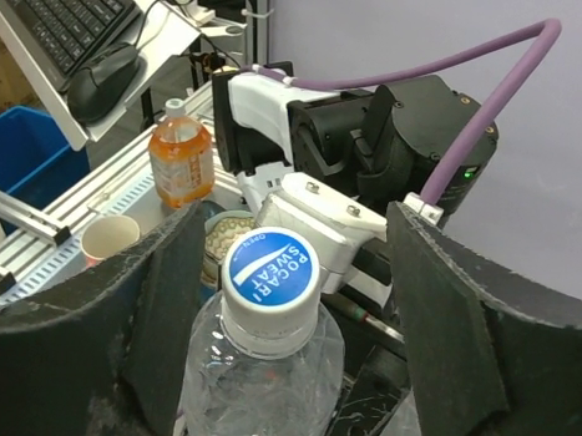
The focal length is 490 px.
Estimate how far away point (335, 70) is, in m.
0.74
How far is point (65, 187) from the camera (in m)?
1.54
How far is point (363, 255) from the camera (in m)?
0.19
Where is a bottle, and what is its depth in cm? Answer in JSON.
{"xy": [264, 361], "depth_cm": 15.6}
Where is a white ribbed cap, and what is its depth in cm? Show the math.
Location: (271, 268)
Edges: (271, 227), (271, 358)
Apparent size = 358 - 227 = 131 px
Real size ~ 4.1 cm
Depth = focal length * real size / apparent size = 490 * 4.1 / 131 = 15.3 cm
